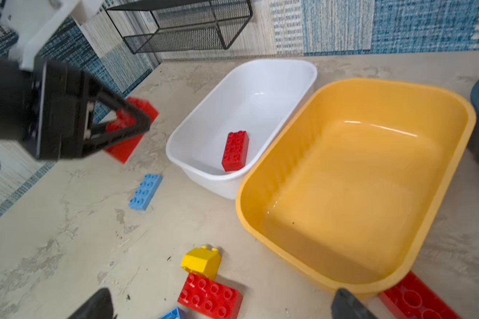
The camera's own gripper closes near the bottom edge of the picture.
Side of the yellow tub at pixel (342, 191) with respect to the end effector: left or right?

Right.

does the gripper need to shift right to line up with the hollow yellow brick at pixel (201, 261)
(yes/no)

No.

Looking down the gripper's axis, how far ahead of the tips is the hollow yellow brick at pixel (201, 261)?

14.1 cm.

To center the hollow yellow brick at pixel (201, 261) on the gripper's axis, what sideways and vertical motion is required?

2.2 cm to the left; 12.6 cm down.

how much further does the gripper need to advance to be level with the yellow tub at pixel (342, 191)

19.3 cm.

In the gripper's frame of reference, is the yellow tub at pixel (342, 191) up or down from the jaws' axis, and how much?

7.4 cm down.

